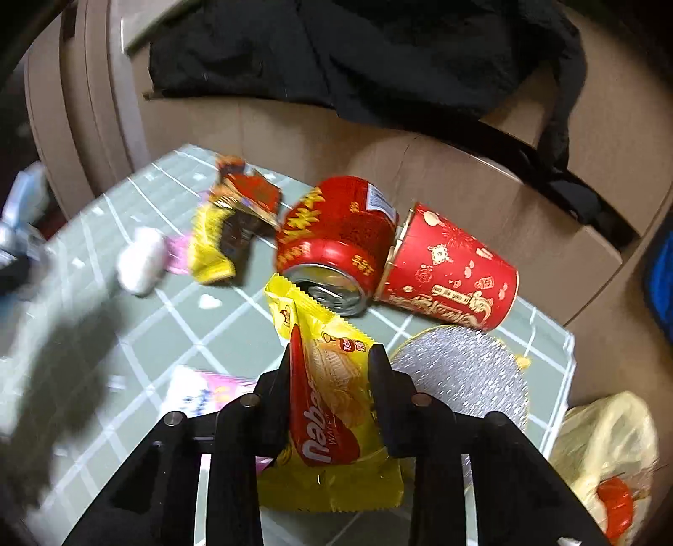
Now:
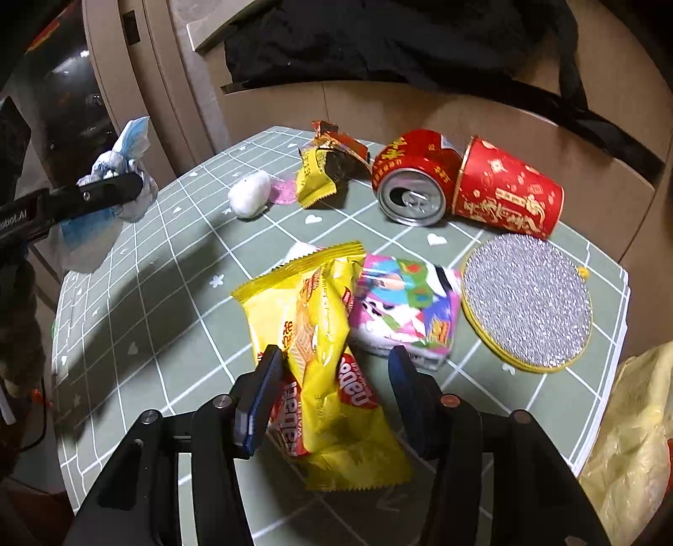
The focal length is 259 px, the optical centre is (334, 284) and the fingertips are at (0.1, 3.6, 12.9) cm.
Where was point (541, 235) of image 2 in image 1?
[482, 328]
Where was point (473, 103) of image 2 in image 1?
[419, 141]
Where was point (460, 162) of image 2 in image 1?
[391, 241]
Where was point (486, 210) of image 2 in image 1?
[418, 305]
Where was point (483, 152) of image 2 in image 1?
[424, 232]
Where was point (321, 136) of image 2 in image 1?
[220, 186]
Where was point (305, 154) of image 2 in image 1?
[198, 216]
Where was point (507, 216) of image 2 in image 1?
[443, 312]
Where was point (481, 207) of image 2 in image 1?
[412, 302]
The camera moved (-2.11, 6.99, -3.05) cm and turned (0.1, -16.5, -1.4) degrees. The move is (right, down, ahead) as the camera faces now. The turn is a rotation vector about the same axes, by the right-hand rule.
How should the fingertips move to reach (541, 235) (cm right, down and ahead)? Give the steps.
In image 1: (482, 328)
Lens distortion: too large to triangulate
Depth ≈ 14.7 cm
Right of the camera ≈ 15.6 cm
Down from the camera ≈ -3.7 cm
Offset = (right, down, depth) - fingertips = (15.6, -3.7, 14.7) - (0.1, 3.6, 12.9) = (15.5, -7.3, 1.8) cm
Is that point where the fingertips would close? no
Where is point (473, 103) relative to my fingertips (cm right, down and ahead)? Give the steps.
In image 1: (419, 141)
Lens distortion: too large to triangulate
Depth ≈ 18.2 cm
Right of the camera ≈ 13.8 cm
Down from the camera ≈ -18.1 cm
Offset = (right, down, depth) - fingertips = (13.8, -18.1, 18.2) - (0.1, 3.6, 12.9) = (13.7, -21.7, 5.3) cm
Is that point where the fingertips would close? no
